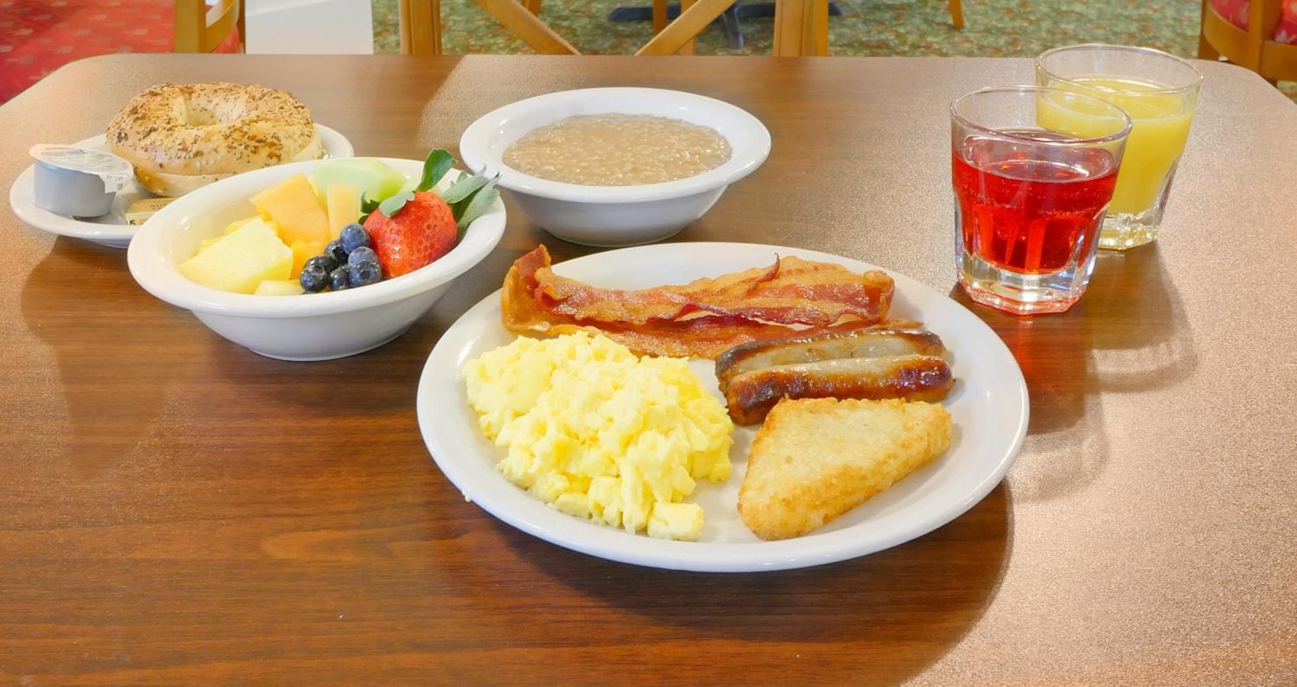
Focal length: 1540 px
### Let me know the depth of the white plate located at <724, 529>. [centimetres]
The depth is 59.1 cm.

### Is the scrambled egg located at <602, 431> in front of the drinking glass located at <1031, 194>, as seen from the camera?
yes

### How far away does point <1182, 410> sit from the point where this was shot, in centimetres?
About 66.8 cm.

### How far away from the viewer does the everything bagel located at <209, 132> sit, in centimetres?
Roughly 82.2 cm.

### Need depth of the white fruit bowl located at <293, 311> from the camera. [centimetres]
The white fruit bowl located at <293, 311> sits about 65.6 cm away.

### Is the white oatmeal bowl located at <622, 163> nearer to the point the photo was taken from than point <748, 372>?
no

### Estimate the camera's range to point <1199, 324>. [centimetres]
73.3 cm, roughly.

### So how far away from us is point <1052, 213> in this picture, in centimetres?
71.8 cm from the camera.

